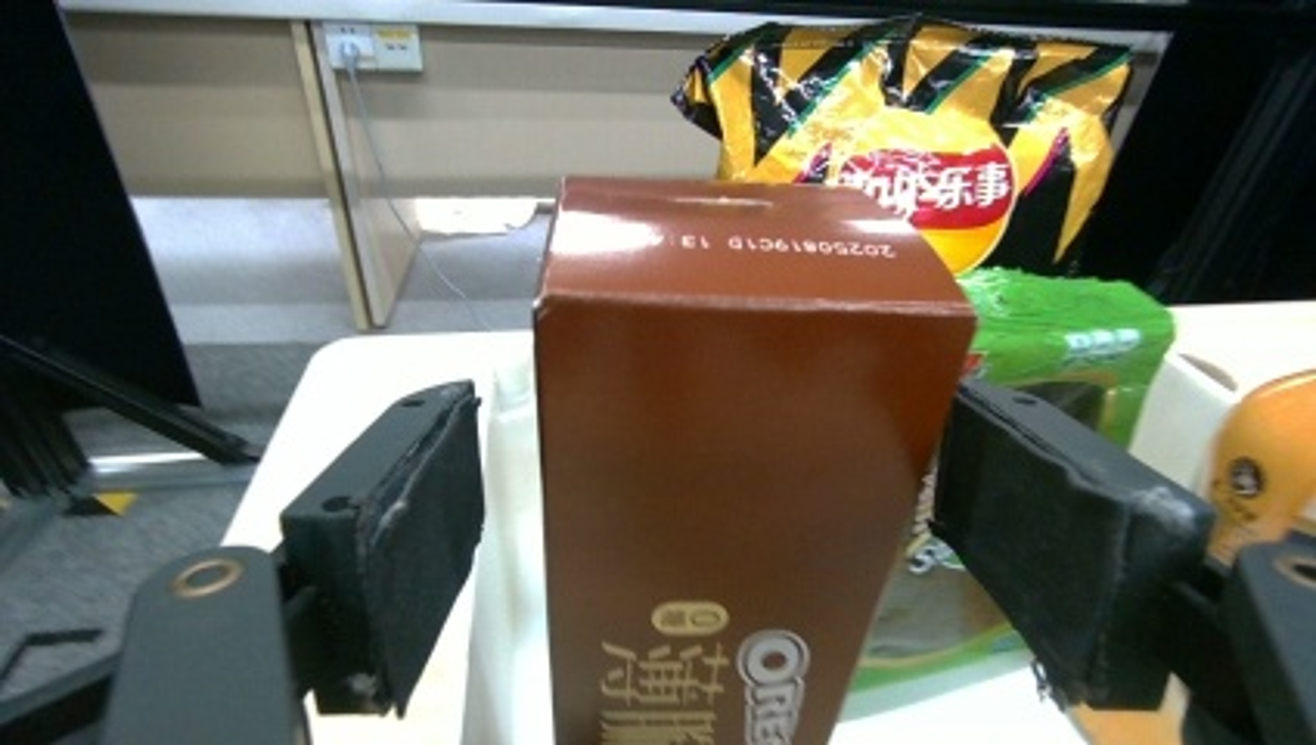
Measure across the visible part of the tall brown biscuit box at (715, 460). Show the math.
Physical span ≈ 4.7 cm
Edge pixels: (541, 460), (929, 460)
Span in pixels = 929 − 541 = 388 px
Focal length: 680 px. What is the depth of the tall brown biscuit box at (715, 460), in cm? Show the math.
Depth = focal length × physical span / span in pixels = 680 × 4.7 / 388 = 8.2 cm
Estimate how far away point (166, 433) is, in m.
1.155
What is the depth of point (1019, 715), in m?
0.235
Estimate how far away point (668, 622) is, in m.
0.106
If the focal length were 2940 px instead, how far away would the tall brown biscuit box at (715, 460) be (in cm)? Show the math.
Depth = focal length × physical span / span in pixels = 2940 × 4.7 / 388 = 35.6 cm
